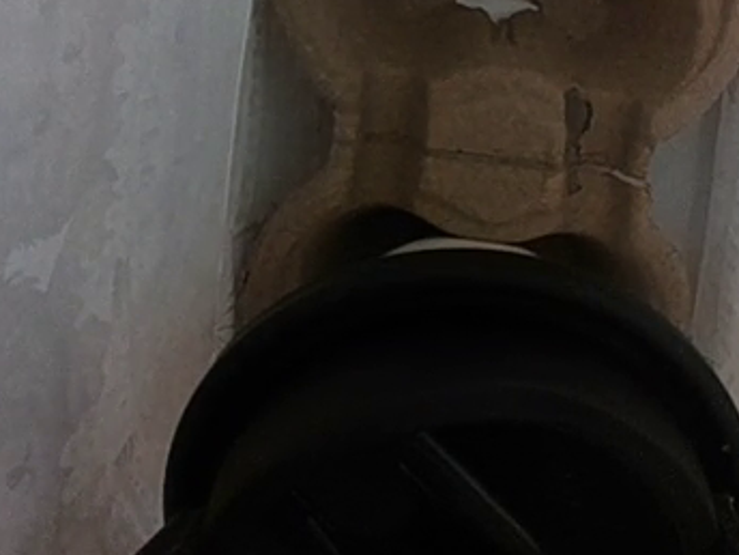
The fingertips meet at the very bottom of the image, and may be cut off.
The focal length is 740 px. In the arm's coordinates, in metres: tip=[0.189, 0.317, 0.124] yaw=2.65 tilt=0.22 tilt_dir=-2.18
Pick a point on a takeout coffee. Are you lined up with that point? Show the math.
Takeout coffee: at (460, 487)
Where the gripper would land: (461, 552)
Offset right in the picture ≈ 0.000 m
Offset up in the picture ≈ 0.021 m
Picture right, in the arm's axes = (cos(yaw), sin(yaw)) = (cos(2.65), sin(2.65)) = (-0.882, 0.472)
Picture up, in the arm's axes = (-sin(yaw), cos(yaw)) = (-0.472, -0.882)
Move = offset right × picture right + offset up × picture up = 0.000 × (-0.882, 0.472) + 0.021 × (-0.472, -0.882) = (-0.010, -0.019) m
Target = tip + move = (0.189, 0.317) + (-0.010, -0.019) = (0.179, 0.298) m
Distance to move = √((-0.010)² + (-0.019)²) = 0.021 m
Lined up (within 0.02 m)? 0.021 ≥ 0.02, so no
